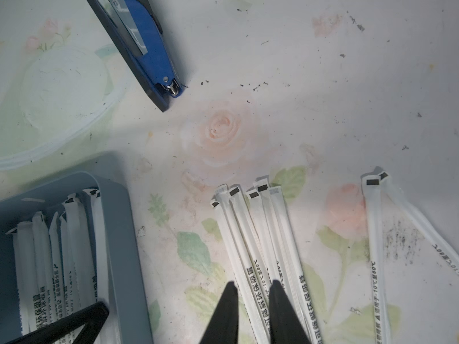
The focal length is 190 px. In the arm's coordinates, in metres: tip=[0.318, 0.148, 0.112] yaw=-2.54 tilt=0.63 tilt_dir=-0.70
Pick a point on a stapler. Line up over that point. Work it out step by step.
Stapler: at (143, 50)
Going straight down, the gripper lands at: (268, 247)
Error right in the image ≈ -0.136 m
Error up in the image ≈ 0.199 m
Image right, in the arm's axes = (cos(yaw), sin(yaw)) = (cos(-2.54), sin(-2.54)) = (-0.824, -0.566)
Image up, in the arm's axes = (-sin(yaw), cos(yaw)) = (0.566, -0.824)
Move = error right × image right + error up × image up = -0.136 × (-0.824, -0.566) + 0.199 × (0.566, -0.824) = (0.225, -0.087) m
Goal = tip + move = (0.318, 0.148) + (0.225, -0.087) = (0.543, 0.061) m
Length of the move = √(0.225² + (-0.087)²) = 0.241 m
Lined up before the move (within 0.02 m)? 0.241 ≥ 0.02, so no
